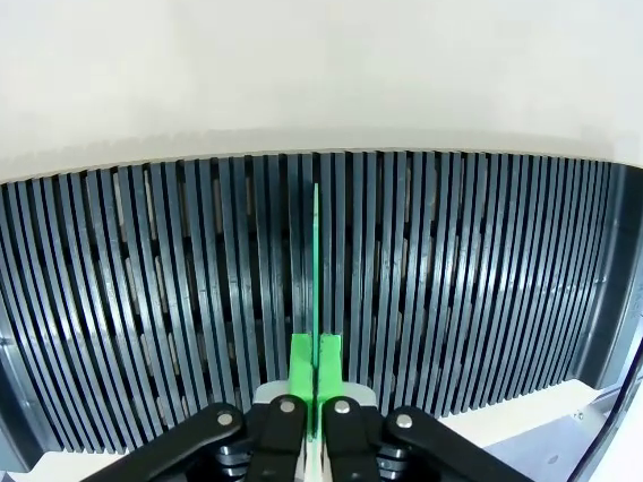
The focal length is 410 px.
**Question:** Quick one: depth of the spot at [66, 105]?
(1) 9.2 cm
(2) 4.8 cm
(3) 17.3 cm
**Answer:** 3

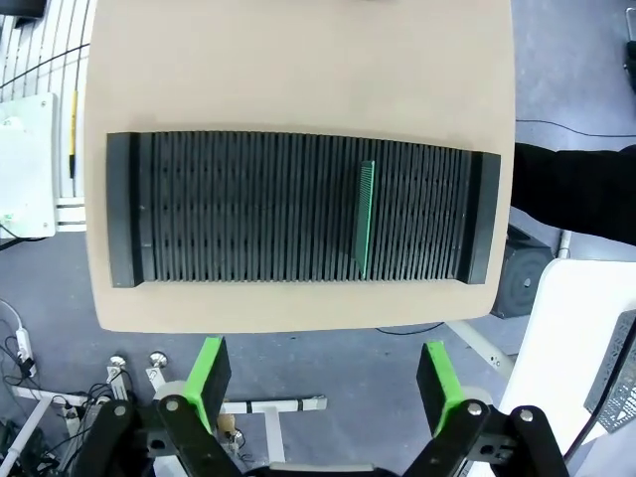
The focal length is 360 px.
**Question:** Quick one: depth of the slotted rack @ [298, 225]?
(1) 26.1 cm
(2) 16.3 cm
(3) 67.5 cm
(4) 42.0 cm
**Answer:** 4

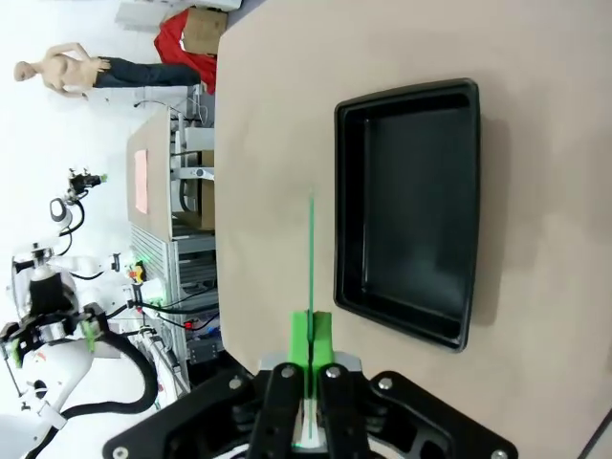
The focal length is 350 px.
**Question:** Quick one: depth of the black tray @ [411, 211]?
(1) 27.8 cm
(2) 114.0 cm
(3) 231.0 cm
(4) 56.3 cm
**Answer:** 1

